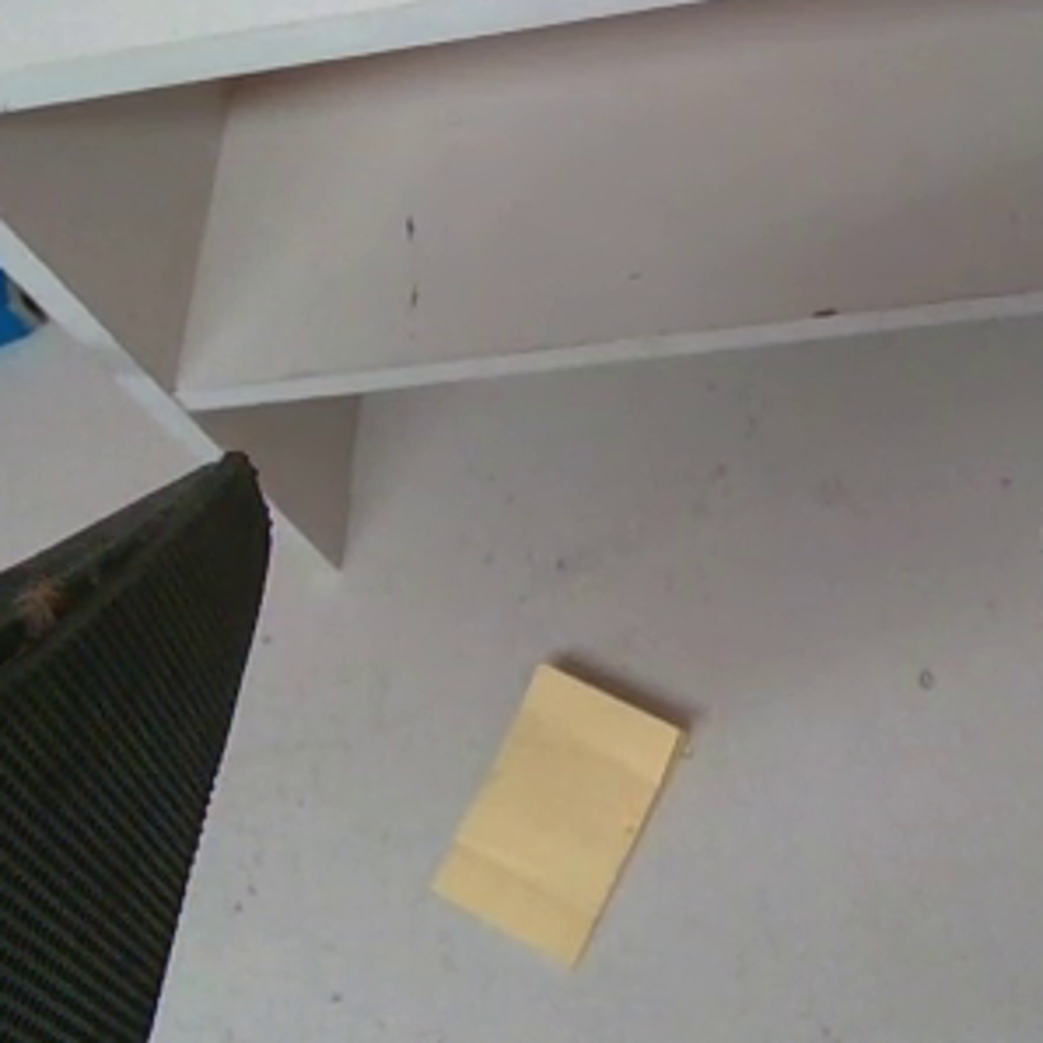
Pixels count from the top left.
[request] the depth at the yellow notepad? (Unit: m)
[reply] Approximately 0.419 meters.
[request] Longest side of the yellow notepad — how long? (Unit: m)
[reply] 0.074 meters end to end.
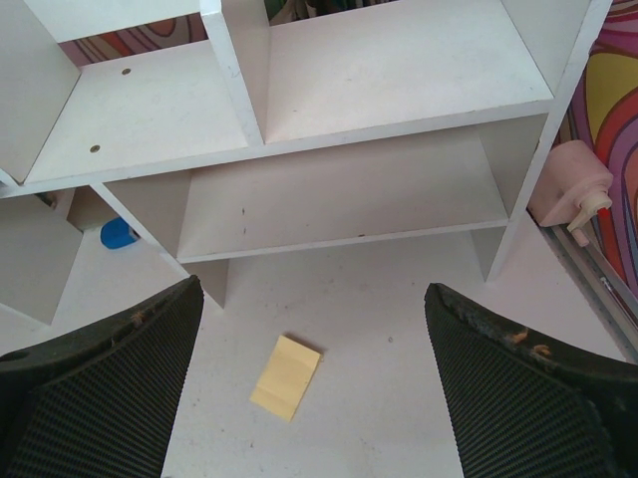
[request] the depth at the yellow notepad? (Unit: m)
[reply] Approximately 0.416 meters.
